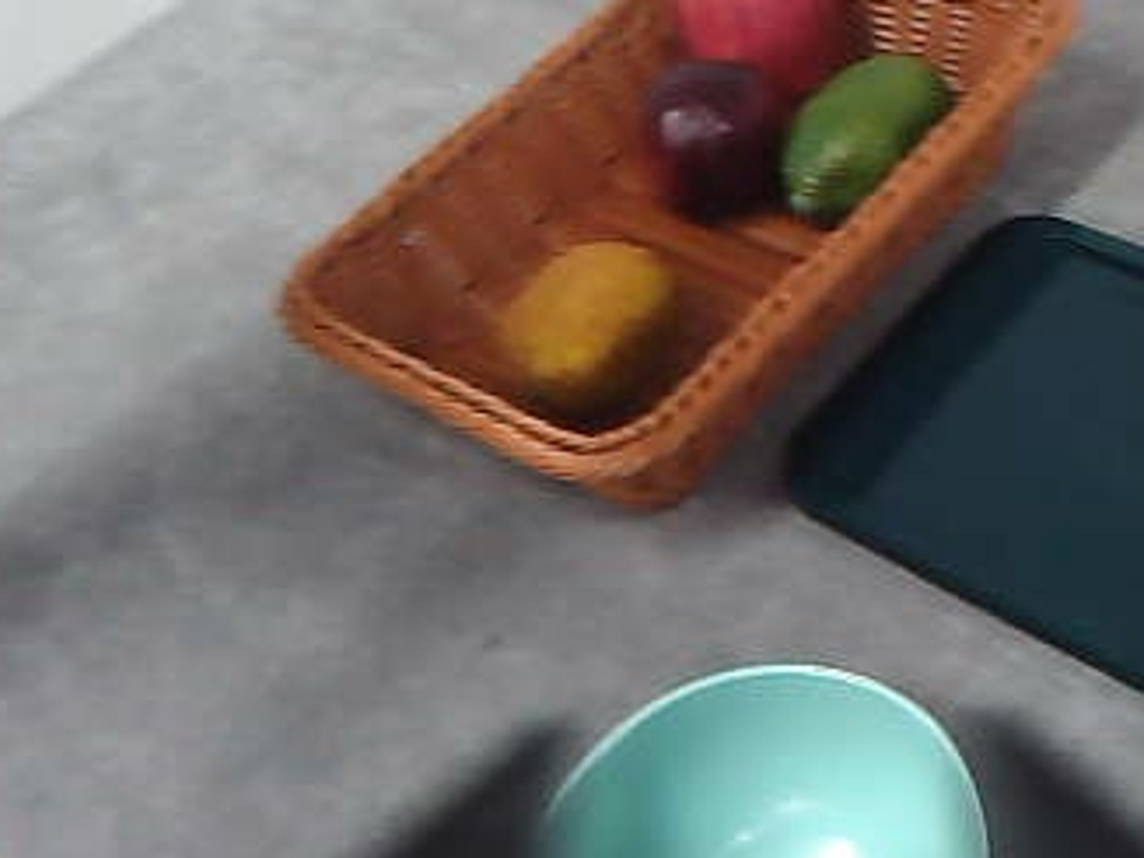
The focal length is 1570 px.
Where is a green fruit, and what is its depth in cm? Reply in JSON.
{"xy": [865, 134], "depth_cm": 58.2}
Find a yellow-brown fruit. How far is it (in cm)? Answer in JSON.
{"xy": [585, 327], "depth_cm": 54.5}
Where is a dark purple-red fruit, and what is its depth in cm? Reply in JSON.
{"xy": [718, 124], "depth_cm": 59.8}
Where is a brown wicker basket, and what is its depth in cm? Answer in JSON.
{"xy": [439, 271], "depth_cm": 62.2}
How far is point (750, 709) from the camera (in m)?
0.374
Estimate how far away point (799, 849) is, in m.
0.361
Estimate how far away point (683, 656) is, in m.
0.510
